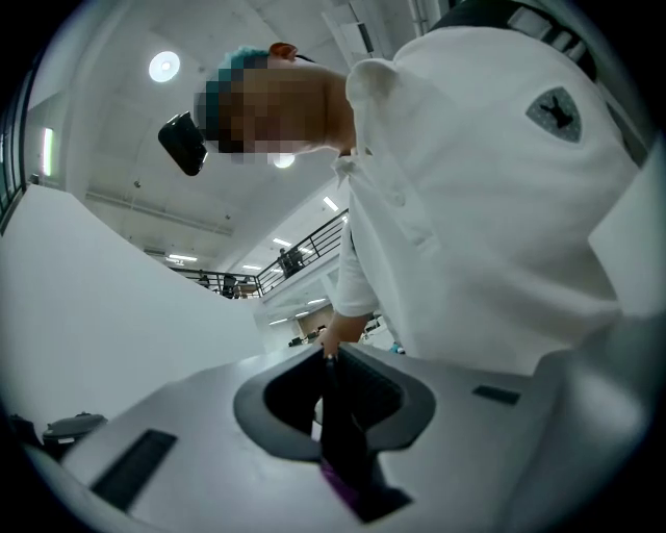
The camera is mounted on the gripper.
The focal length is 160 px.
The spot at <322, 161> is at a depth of 11.9 feet.
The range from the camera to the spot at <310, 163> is 11.8 feet.
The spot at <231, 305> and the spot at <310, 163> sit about 12.1 feet from each other.
